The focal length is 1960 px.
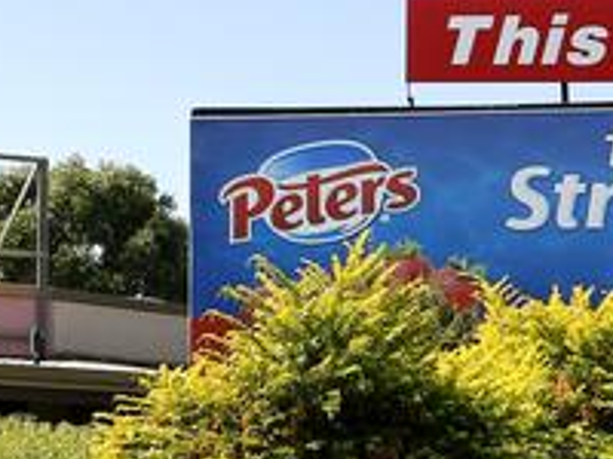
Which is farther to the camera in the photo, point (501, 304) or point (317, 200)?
point (317, 200)

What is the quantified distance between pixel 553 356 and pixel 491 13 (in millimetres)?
8258

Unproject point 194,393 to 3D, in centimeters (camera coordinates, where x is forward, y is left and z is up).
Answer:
(1128, 64, -94)

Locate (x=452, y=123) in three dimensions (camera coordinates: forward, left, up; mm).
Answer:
(19839, -1480, 1074)

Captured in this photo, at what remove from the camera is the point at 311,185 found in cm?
1990

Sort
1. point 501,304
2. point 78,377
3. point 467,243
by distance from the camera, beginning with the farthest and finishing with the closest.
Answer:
point 78,377
point 467,243
point 501,304

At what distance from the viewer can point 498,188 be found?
19655mm

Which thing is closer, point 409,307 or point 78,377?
point 409,307

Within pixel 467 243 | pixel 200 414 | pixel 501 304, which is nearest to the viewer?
pixel 200 414

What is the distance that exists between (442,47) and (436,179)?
1.50 metres

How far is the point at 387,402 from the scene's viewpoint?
11418 millimetres

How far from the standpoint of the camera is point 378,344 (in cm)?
1136

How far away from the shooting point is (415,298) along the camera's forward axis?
12.0m

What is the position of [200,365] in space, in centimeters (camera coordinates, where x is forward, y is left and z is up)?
(1156, 62, -80)

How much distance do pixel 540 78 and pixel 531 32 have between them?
489 millimetres

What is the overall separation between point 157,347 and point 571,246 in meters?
9.34

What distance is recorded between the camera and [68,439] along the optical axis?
528 inches

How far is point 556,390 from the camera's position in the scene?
40.0 feet

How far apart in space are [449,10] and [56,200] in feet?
115

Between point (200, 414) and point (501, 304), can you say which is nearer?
point (200, 414)

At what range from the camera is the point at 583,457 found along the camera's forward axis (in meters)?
11.6

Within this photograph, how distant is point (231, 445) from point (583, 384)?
2.49 m

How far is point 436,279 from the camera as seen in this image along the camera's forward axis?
19378 mm
